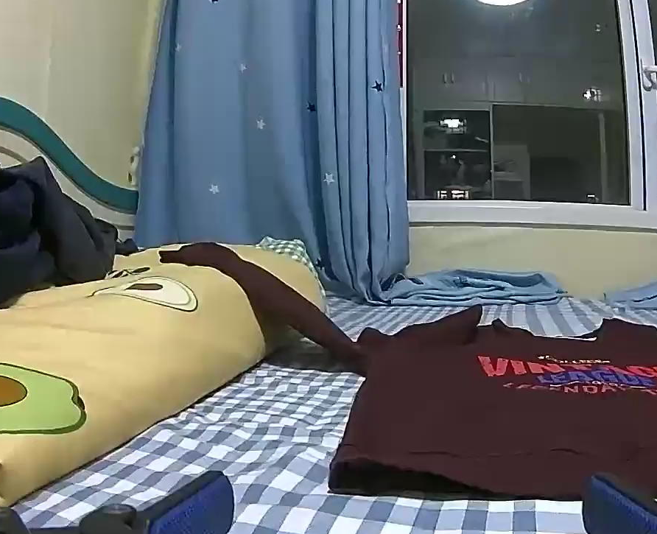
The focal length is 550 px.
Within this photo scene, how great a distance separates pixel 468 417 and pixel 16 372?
1.350 feet

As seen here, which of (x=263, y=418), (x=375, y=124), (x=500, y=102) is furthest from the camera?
(x=500, y=102)

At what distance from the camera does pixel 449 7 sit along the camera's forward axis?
1.82m

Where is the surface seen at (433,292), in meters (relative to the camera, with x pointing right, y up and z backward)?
(0.299, -0.070, -1.548)

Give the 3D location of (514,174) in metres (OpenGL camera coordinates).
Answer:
(0.618, 0.327, -1.766)

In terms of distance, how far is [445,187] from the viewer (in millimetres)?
1822

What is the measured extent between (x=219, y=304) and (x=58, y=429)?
0.37m

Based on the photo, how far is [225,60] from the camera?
5.887 ft

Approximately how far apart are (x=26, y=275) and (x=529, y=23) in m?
1.78

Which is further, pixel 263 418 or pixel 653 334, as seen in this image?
pixel 653 334

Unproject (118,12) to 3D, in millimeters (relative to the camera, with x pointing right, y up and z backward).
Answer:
(-761, 907, -1685)

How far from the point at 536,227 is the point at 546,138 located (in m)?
0.35

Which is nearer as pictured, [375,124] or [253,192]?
[375,124]

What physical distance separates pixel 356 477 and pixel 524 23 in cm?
185.5

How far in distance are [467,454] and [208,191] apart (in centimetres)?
157.2

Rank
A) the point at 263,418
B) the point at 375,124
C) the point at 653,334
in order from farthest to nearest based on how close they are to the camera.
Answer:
the point at 375,124 → the point at 653,334 → the point at 263,418

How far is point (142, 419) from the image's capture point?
49.4 cm

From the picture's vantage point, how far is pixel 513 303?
145.4 centimetres

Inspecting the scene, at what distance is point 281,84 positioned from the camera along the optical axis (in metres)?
1.70

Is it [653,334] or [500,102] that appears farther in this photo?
[500,102]

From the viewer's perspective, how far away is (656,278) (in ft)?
5.00

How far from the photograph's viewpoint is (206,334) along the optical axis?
2.183 ft

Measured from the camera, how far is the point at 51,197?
74.8 centimetres
